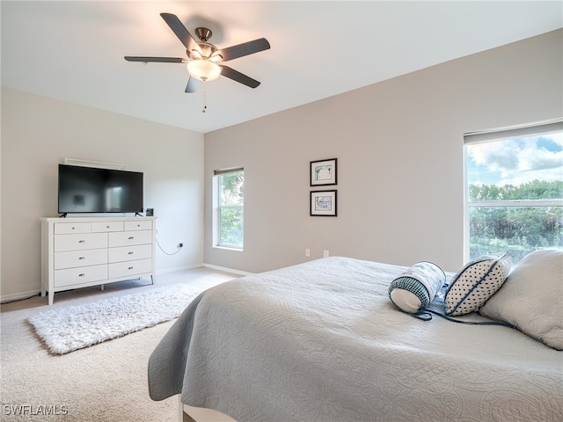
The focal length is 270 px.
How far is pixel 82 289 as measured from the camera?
11.9 ft

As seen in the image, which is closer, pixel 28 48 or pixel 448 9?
pixel 448 9

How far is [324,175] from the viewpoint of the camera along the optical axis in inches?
138

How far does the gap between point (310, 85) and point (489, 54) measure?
170cm

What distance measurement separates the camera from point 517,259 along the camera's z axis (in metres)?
2.36

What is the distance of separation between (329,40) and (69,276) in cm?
373

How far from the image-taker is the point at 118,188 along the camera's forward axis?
380 cm

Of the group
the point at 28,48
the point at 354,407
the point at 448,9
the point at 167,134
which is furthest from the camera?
the point at 167,134

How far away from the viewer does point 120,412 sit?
1.44 metres

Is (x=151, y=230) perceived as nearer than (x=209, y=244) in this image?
Yes

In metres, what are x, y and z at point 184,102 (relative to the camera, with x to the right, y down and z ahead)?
(-1.31, -1.46, 3.63)

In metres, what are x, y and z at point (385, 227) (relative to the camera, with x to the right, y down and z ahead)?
(1.17, 0.18, 3.02)

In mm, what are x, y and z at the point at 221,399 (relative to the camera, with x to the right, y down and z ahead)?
(-248, 776, 1108)

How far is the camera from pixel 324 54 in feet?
8.20

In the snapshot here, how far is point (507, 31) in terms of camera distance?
2.18 metres

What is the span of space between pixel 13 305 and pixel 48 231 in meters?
0.91

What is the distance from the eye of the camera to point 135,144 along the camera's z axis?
4.22 meters

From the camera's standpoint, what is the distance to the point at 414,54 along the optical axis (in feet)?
8.18

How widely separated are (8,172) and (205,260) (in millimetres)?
2973

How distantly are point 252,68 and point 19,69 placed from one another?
2383mm

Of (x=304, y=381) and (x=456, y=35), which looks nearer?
(x=304, y=381)

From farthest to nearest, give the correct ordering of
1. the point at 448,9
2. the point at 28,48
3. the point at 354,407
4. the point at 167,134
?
the point at 167,134, the point at 28,48, the point at 448,9, the point at 354,407

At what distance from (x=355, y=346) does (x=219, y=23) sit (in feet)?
7.76
